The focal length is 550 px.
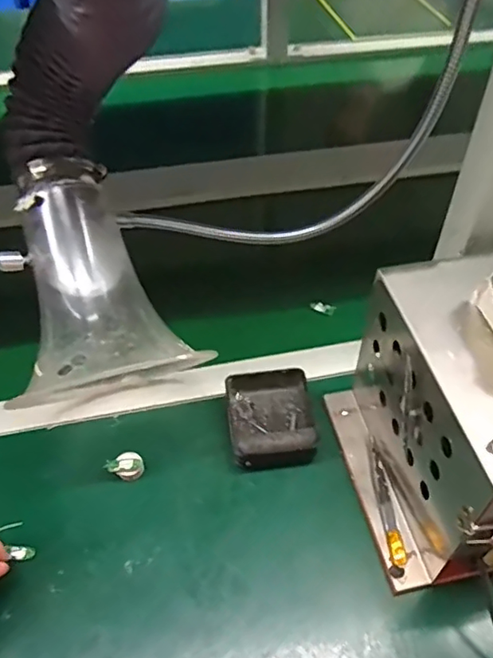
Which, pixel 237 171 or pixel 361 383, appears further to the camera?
pixel 237 171

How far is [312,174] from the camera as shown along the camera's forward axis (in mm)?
818

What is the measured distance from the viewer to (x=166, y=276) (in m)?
1.176

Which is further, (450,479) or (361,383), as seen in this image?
(361,383)

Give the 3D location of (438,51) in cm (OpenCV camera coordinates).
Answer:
(36.2, -50.5, 111.4)

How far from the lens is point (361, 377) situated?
1.737ft

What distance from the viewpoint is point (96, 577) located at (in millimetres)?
421

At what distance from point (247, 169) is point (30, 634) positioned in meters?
0.643

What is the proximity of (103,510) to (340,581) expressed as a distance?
0.210 m

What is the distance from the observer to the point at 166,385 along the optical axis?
0.553 m

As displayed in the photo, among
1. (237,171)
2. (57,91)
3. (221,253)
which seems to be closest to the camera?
(57,91)

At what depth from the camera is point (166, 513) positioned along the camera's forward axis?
1.503 feet

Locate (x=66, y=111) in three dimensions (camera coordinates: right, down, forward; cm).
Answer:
(-13.8, -16.2, 46.6)

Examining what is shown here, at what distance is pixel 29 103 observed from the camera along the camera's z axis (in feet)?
1.503

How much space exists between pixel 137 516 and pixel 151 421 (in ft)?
0.324

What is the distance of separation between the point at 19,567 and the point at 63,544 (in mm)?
36

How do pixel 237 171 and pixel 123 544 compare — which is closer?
pixel 123 544

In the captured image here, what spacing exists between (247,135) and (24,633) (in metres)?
0.944

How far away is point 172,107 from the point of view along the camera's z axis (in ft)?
3.387

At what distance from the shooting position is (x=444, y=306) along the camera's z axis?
0.422m

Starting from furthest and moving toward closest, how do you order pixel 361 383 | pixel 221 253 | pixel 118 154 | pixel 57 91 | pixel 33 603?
pixel 221 253
pixel 118 154
pixel 361 383
pixel 57 91
pixel 33 603

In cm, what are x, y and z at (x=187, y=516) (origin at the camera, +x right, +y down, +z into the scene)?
(-5.0, 16.2, 45.4)

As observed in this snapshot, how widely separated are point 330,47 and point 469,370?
2.893 feet
